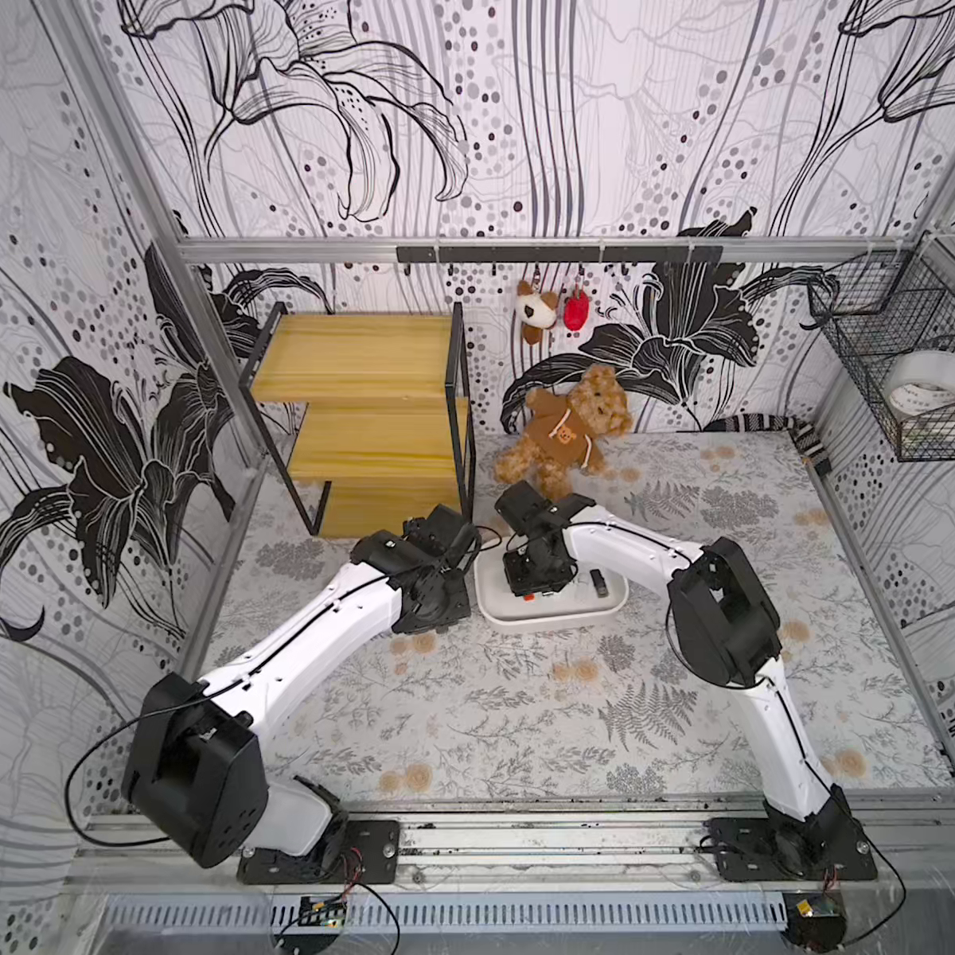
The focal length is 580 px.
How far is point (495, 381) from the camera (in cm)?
118.1
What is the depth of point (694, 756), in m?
0.829
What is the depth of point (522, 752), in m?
0.836
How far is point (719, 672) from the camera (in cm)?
57.6
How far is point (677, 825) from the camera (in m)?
0.784
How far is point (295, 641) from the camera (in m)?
0.486
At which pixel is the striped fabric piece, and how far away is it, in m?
(804, 432), 1.234 m
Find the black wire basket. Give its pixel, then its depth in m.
(948, 368), 0.739 m
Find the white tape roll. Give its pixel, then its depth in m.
(925, 379), 0.735 m
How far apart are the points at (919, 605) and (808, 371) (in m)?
0.476
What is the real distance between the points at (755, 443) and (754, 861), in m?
0.780
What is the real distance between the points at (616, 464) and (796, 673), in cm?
49.7
